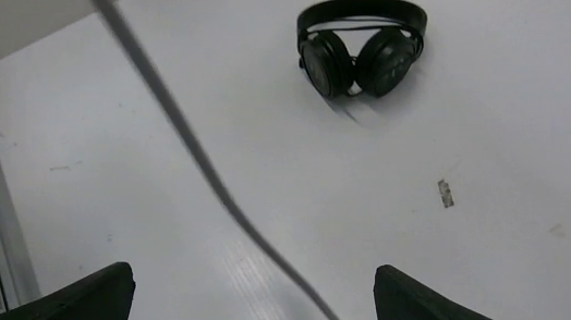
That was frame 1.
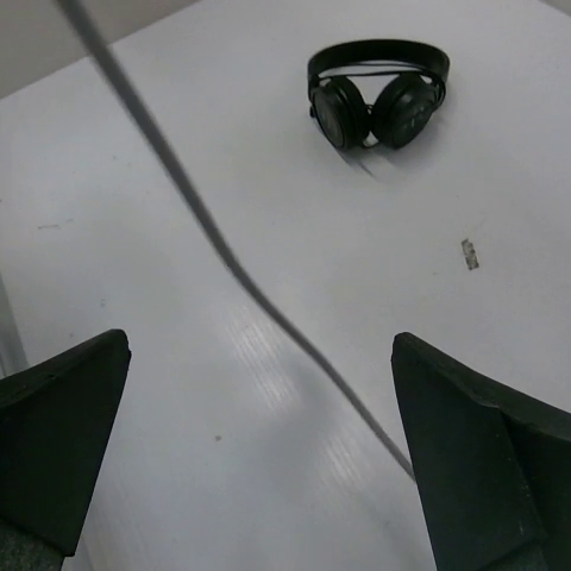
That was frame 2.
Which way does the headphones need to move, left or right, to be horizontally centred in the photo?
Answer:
left
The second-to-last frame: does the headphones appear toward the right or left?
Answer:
right
